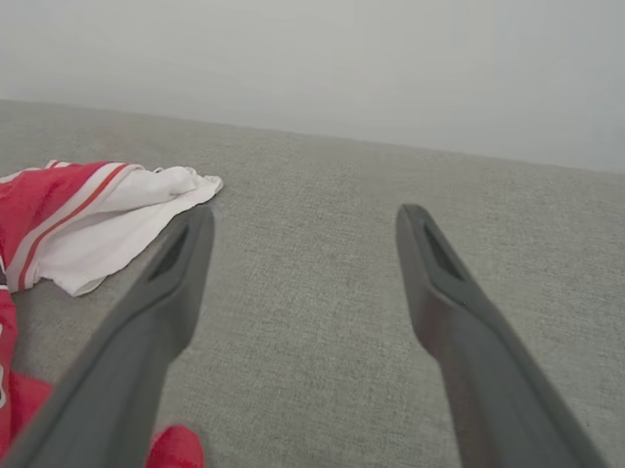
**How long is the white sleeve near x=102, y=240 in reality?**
0.118 m

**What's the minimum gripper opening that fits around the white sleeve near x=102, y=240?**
0.043 m

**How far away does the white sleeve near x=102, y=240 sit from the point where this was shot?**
0.304 m

